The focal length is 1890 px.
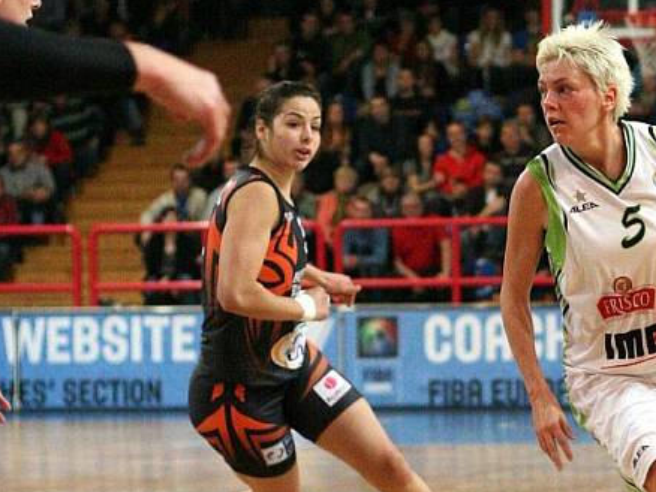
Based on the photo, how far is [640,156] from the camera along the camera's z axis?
19.1 ft

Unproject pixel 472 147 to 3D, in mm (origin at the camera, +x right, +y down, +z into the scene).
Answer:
(1407, -963, 18438)

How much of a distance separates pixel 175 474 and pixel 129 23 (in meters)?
13.8

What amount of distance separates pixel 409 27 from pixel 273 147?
16.0m

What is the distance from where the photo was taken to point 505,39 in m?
21.5

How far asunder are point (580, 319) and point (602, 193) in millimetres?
391

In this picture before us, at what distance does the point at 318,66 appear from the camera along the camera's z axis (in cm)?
2238

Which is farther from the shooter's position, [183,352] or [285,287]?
[183,352]

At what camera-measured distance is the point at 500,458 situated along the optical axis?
490 inches

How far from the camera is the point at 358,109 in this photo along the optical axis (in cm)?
2086

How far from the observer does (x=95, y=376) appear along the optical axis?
17.3 m

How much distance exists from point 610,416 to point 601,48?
1.12m

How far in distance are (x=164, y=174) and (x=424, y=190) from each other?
6497mm

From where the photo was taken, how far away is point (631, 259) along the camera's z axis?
570 cm

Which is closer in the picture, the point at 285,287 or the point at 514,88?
the point at 285,287

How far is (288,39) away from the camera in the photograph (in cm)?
2349

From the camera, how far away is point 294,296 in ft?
21.2

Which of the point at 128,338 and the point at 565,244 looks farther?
the point at 128,338

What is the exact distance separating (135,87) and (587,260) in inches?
123

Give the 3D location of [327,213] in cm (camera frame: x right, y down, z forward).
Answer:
(-1, -30, 1742)

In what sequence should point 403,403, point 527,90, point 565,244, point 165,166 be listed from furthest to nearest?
point 165,166
point 527,90
point 403,403
point 565,244

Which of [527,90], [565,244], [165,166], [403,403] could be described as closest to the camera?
[565,244]

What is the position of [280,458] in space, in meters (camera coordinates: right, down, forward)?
(-0.16, 0.72, 6.44)
